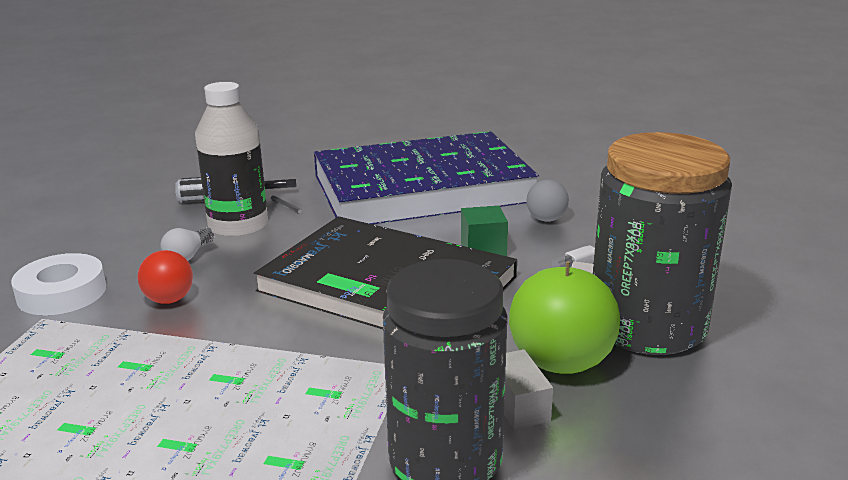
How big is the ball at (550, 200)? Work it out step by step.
Real span ≈ 3.8 cm
Edge pixels: (527, 200), (568, 200)
Span in the image = 568 − 527 = 41 px
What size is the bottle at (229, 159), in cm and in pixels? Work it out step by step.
Real span ≈ 14.0 cm
Edge pixels: (221, 82), (238, 234)
Span in the image = √((238 − 221)² + (234 − 82)²) = 153 px
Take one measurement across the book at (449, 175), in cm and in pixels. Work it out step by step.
Real span ≈ 21.2 cm
Edge pixels: (322, 190), (529, 166)
Span in the image = √((529 − 322)² + (190 − 166)²) = 208 px
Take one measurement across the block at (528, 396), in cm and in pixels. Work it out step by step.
Real span ≈ 4.6 cm
Edge pixels: (527, 426), (530, 357)
Span in the image = √((530 − 527)² + (426 − 357)²) = 69 px
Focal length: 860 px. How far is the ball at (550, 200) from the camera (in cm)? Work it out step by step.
Depth = focal length × real span / span in the image = 860 × 3.8 / 41 = 79.7 cm
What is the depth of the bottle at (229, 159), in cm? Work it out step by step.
Depth = focal length × real span / span in the image = 860 × 14.0 / 153 = 78.7 cm
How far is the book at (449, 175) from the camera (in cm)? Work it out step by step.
Depth = focal length × real span / span in the image = 860 × 21.2 / 208 = 87.7 cm
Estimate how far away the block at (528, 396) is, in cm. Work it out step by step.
Depth = focal length × real span / span in the image = 860 × 4.6 / 69 = 57.3 cm
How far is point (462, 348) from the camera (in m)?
0.451
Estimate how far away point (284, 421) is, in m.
0.562
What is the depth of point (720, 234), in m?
0.592
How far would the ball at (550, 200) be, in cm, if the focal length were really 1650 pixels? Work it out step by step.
Depth = focal length × real span / span in the image = 1650 × 3.8 / 41 = 152.9 cm
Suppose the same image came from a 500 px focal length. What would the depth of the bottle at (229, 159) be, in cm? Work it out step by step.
Depth = focal length × real span / span in the image = 500 × 14.0 / 153 = 45.8 cm
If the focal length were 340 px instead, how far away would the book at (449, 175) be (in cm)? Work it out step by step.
Depth = focal length × real span / span in the image = 340 × 21.2 / 208 = 34.7 cm
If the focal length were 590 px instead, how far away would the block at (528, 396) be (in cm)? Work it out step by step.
Depth = focal length × real span / span in the image = 590 × 4.6 / 69 = 39.3 cm
